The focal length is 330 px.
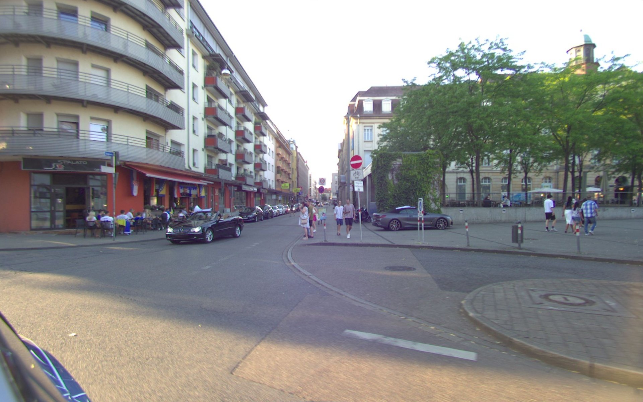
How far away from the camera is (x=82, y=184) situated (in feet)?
69.6

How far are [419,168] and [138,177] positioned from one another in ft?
59.5

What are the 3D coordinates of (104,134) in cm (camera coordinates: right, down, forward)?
(-1105, -330, 1742)

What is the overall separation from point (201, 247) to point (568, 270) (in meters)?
11.6

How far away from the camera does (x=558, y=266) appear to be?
8.61 meters

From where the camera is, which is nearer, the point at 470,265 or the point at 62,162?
the point at 470,265

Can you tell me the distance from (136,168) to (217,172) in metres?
11.3

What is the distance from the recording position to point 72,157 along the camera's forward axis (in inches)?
652

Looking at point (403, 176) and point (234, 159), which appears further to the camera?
point (234, 159)

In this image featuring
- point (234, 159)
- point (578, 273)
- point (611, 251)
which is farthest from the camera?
point (234, 159)

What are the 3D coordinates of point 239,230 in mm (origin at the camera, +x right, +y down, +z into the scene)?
(-3869, 1510, 16762)

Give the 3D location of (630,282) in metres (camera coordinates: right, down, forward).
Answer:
(5.81, 1.48, 6.19)

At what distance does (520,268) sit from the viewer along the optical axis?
8215 millimetres

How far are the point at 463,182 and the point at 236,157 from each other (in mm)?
42322

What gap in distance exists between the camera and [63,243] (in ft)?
47.0

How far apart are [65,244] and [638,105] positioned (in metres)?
34.3

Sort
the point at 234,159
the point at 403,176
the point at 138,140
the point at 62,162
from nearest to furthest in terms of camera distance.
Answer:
the point at 62,162 < the point at 138,140 < the point at 403,176 < the point at 234,159

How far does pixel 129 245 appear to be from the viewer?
46.7ft

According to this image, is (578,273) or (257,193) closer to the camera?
(578,273)

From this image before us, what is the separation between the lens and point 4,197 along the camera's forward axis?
1719 centimetres

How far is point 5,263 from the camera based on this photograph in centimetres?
903

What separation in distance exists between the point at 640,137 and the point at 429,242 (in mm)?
22035

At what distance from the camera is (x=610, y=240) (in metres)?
13.1
